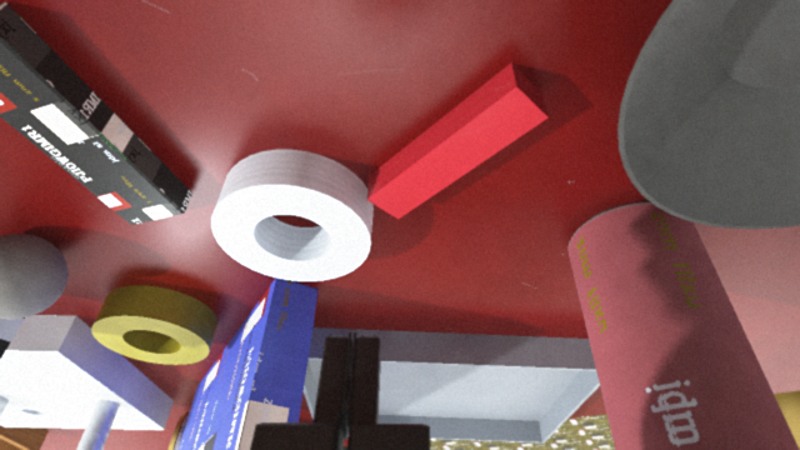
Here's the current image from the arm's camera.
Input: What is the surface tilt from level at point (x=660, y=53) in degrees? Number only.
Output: 43
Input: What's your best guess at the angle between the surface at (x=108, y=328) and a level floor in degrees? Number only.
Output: 0
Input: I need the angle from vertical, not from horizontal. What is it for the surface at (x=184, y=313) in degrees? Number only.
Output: 0
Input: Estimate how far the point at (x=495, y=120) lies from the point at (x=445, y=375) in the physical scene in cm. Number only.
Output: 24.1
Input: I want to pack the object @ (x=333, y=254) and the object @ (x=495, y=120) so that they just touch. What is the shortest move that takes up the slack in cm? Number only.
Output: 0.4
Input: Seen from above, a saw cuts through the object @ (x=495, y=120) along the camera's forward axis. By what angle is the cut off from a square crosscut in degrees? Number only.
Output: 47
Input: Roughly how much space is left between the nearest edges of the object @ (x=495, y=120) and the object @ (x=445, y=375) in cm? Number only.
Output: 12.6
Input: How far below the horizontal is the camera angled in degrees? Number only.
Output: 39
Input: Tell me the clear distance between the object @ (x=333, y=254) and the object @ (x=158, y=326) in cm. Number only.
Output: 7.9
